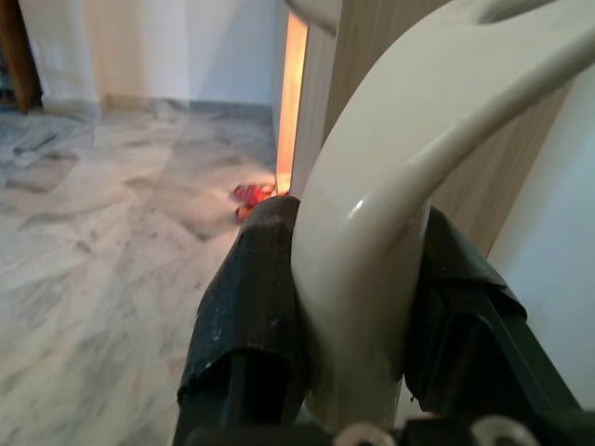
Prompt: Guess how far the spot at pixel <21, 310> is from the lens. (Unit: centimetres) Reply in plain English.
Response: The spot at pixel <21, 310> sits 102.5 centimetres from the camera.

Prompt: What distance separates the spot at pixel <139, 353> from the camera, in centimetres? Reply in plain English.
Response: The camera is separated from the spot at pixel <139, 353> by 94.7 centimetres.

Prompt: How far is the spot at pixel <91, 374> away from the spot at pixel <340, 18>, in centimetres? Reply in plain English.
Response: Measured point to point, the spot at pixel <91, 374> and the spot at pixel <340, 18> are 93.2 centimetres apart.

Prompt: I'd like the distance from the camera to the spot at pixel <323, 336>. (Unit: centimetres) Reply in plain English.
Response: Relative to the camera, the spot at pixel <323, 336> sits at a depth of 6.1 centimetres.

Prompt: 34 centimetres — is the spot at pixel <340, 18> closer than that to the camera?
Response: No

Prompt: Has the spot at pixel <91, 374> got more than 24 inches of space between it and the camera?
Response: Yes

